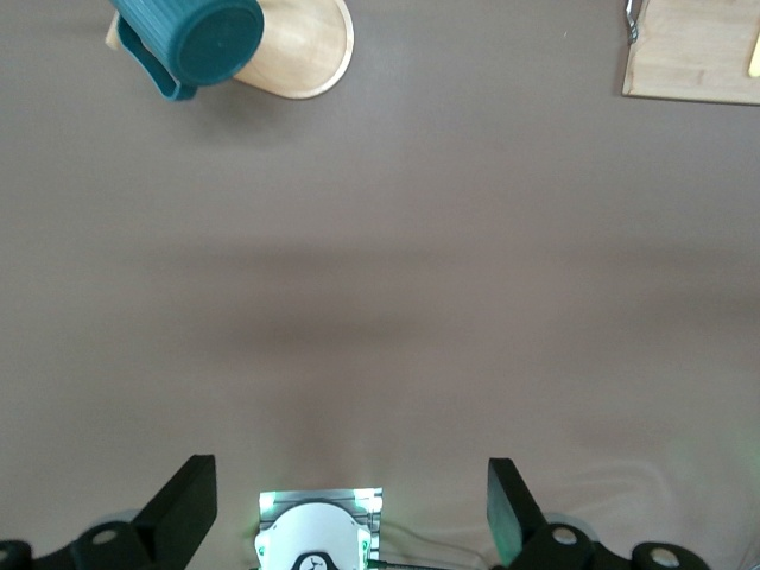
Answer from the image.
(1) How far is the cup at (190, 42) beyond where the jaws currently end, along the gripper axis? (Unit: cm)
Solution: The fingertips would draw even with the cup at (190, 42) after a forward move of 14.9 cm.
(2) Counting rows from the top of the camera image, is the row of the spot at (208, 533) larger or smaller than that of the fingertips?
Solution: The row number is larger for the spot at (208, 533).
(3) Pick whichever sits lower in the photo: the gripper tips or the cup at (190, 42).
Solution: The gripper tips are lower in the photo.
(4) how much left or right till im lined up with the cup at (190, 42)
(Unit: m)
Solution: In the left-right direction, the cup at (190, 42) is displaced from the claw by 0.115 m left.
